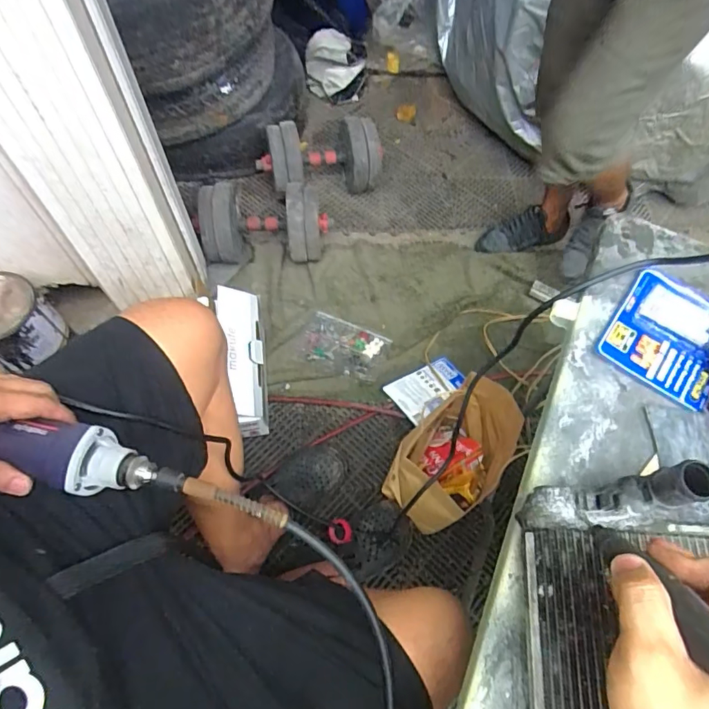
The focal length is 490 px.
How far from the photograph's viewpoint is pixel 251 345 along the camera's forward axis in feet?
3.513

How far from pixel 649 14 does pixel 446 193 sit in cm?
74.5

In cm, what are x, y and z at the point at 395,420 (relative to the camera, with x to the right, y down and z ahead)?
(9.3, 14.9, 107.4)

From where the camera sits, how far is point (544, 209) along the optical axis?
127.9 centimetres

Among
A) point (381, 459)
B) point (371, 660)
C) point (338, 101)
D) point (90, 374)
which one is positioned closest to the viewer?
point (371, 660)

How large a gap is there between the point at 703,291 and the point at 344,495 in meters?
0.739

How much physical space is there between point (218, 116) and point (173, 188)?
37.3 cm

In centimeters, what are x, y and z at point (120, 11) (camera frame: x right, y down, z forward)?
(-42.0, -61.7, 94.2)

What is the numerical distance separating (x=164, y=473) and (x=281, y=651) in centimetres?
18.9

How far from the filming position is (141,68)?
1019 millimetres

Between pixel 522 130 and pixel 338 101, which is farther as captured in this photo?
pixel 338 101

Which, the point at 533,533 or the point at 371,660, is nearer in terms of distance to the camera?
the point at 533,533

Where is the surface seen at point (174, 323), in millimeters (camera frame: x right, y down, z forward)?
(-212, -36, 594)

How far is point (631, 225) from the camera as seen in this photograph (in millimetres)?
569

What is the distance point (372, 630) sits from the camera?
439mm

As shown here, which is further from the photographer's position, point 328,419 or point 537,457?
point 328,419

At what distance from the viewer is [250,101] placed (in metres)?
1.294

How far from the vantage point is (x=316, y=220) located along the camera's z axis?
121.0 centimetres

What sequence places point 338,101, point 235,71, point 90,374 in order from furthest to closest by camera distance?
point 338,101 > point 235,71 > point 90,374

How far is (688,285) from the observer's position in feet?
1.725

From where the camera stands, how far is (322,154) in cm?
138.3

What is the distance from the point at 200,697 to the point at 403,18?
2077 mm

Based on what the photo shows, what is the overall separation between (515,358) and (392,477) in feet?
1.456
